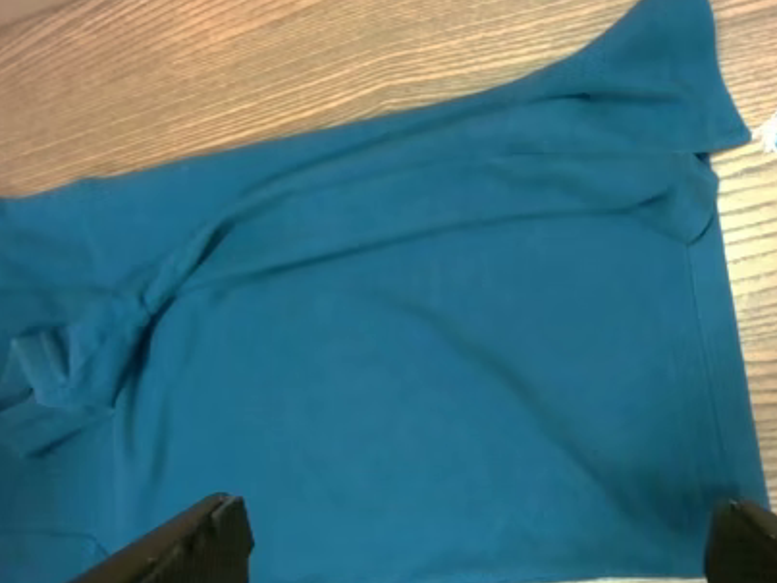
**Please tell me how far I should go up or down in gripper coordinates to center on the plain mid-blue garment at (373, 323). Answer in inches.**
It's 5.1 in down.

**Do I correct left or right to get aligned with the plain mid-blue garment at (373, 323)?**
Left.

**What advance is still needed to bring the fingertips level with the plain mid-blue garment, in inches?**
Estimated 12.9 in.

